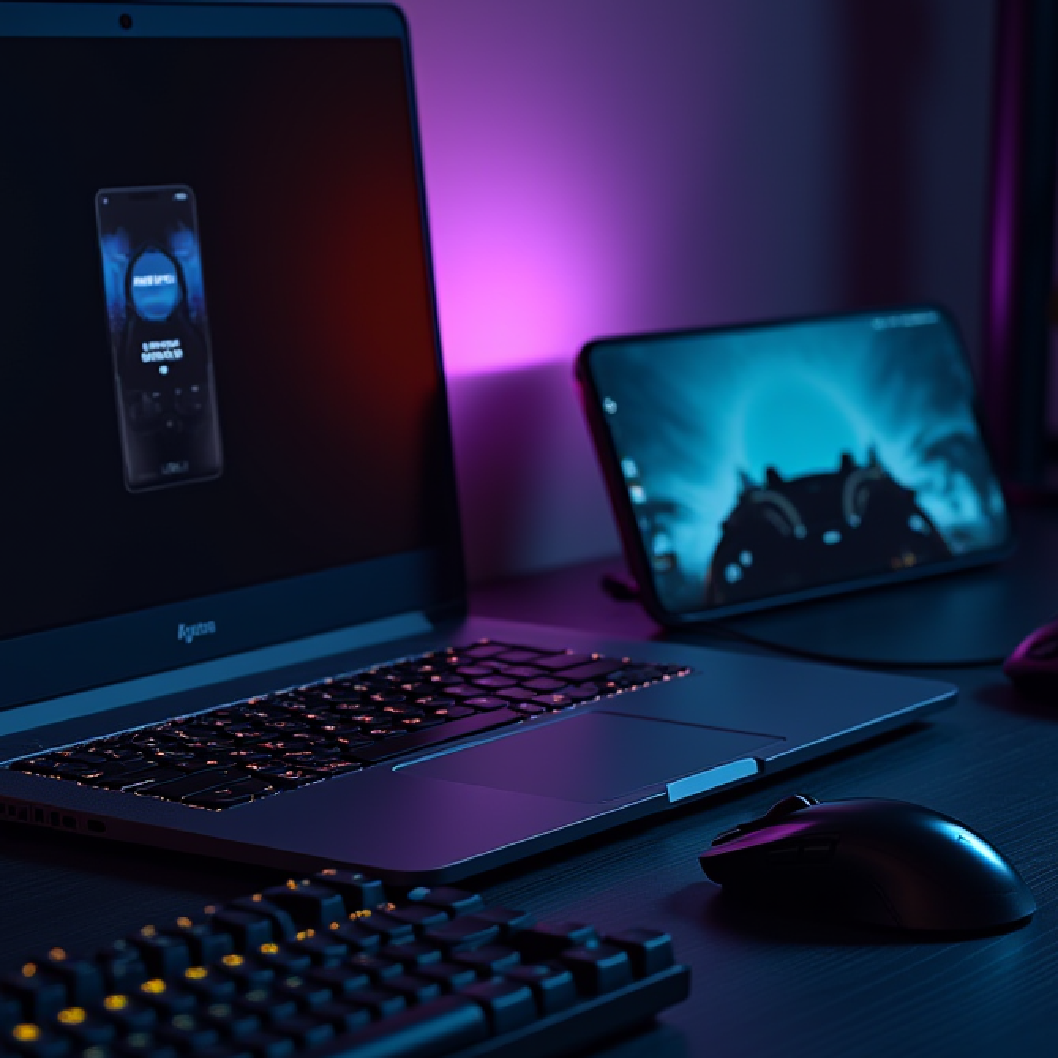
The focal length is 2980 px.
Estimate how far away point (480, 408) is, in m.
1.546
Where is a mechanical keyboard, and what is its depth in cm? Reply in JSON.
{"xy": [196, 1055], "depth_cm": 83.5}
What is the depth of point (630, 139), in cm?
162.3
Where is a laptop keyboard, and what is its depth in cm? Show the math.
Position in the image: (343, 724)
Edges: (8, 766), (689, 670)
Apparent size = √((689 − 8)² + (766 − 670)²) = 688 px
Actual size ≈ 26.8 cm
Depth = focal length × actual size / apparent size = 2980 × 26.8 / 688 = 116.1 cm
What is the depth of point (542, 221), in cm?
156.9
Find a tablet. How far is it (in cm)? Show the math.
Position in the image: (793, 458)
Edges: (602, 461), (987, 455)
Apparent size = √((987 − 602)² + (461 − 455)²) = 385 px
Actual size ≈ 19.1 cm
Depth = focal length × actual size / apparent size = 2980 × 19.1 / 385 = 147.8 cm
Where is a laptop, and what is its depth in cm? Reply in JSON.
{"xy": [188, 452], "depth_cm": 125.6}
